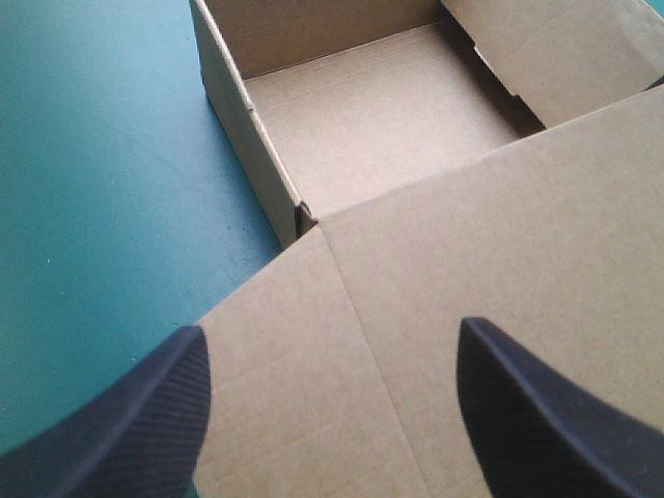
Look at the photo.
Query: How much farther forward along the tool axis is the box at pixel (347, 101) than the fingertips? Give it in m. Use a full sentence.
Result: Ignoring sideways offset, the box at pixel (347, 101) is ahead of the fingertips along the approach axis by 0.325m.
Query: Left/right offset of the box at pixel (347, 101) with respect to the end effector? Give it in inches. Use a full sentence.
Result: Measured left/right from the fingertips, the box at pixel (347, 101) sits 0.7in right.
